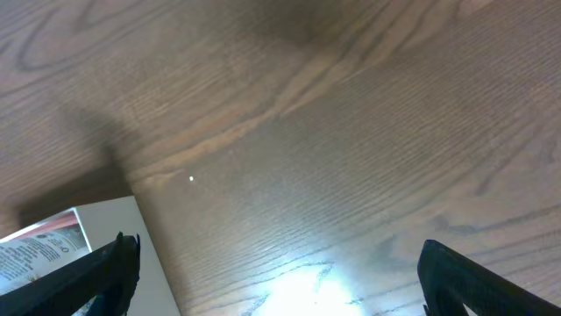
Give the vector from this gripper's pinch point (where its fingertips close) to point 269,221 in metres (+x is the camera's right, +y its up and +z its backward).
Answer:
(-0.010, -0.042, -0.245)

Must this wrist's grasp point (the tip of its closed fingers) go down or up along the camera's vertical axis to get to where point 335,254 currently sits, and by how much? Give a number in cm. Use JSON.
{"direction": "down", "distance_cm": 7.7}

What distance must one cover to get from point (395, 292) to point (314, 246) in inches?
4.06

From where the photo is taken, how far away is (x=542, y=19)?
29.6cm

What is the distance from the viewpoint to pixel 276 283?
1.109 feet

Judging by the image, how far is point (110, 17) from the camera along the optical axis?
14.70 inches

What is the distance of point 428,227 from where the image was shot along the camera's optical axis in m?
0.312

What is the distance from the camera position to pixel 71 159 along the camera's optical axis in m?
0.382

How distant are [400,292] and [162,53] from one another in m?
0.405

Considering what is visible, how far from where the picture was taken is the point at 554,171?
29.3 centimetres

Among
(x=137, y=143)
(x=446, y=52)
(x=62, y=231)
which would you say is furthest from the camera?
(x=137, y=143)

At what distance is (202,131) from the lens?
353 millimetres

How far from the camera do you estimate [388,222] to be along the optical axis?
12.54 inches

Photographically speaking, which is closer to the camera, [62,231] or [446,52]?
[62,231]

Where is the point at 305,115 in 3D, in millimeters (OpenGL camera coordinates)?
(32, 48, -334)

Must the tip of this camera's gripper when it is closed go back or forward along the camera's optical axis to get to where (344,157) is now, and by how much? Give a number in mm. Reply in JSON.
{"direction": "forward", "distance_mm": 232}

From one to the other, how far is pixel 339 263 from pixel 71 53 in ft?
1.451

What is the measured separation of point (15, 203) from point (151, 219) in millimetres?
209

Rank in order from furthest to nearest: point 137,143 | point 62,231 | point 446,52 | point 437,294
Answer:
1. point 137,143
2. point 446,52
3. point 62,231
4. point 437,294

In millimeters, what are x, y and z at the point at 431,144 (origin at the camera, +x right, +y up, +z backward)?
(170, 14, -312)

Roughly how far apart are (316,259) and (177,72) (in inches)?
11.25

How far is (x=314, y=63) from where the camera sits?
333mm

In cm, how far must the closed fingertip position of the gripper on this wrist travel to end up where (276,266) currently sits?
26.1

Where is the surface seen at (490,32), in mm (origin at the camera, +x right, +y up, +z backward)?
(229, 134, -303)

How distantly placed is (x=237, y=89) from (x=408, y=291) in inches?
11.98

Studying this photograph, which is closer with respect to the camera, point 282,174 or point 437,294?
point 437,294

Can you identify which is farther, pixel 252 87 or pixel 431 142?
pixel 252 87
